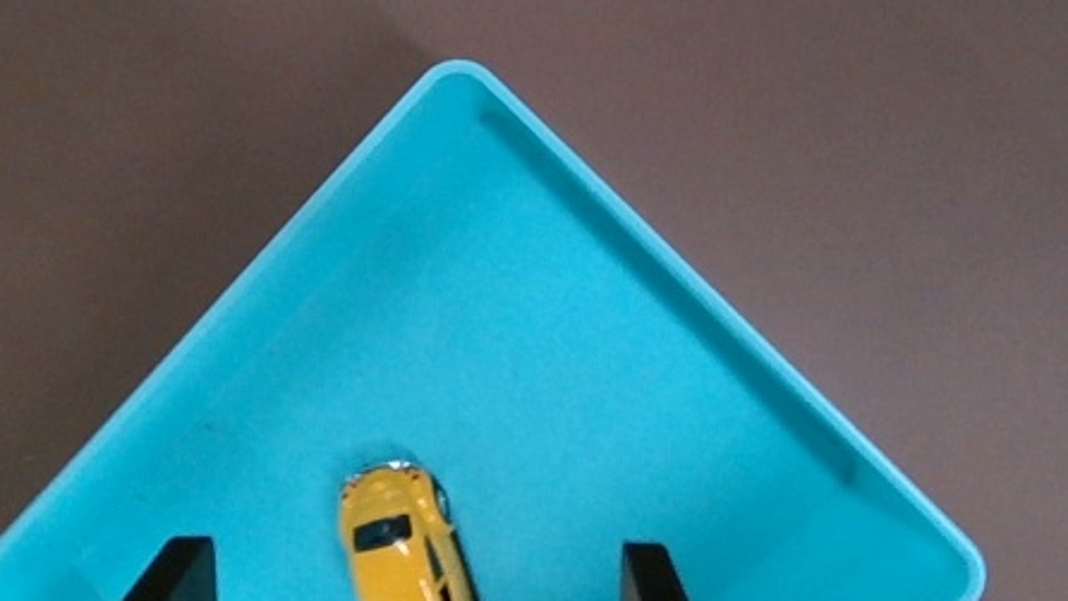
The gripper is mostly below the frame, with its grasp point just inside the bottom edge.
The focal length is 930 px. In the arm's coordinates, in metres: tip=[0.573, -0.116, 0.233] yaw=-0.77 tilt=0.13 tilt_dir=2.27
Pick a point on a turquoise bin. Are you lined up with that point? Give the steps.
Turquoise bin: at (465, 312)
Going straight down, the gripper lands at: (524, 325)
Offset right in the image ≈ -0.025 m
Offset up in the image ≈ 0.005 m
Image right, in the arm's axes = (cos(yaw), sin(yaw)) = (cos(-0.77), sin(-0.77)) = (0.718, -0.696)
Image up, in the arm's axes = (-sin(yaw), cos(yaw)) = (0.696, 0.718)
Move = offset right × image right + offset up × image up = -0.025 × (0.718, -0.696) + 0.005 × (0.696, 0.718) = (-0.014, 0.021) m
Target = tip + move = (0.573, -0.116) + (-0.014, 0.021) = (0.559, -0.095) m
Distance to move = √((-0.014)² + 0.021²) = 0.025 m
Lined up (within 0.02 m)? 0.025 ≥ 0.02, so no
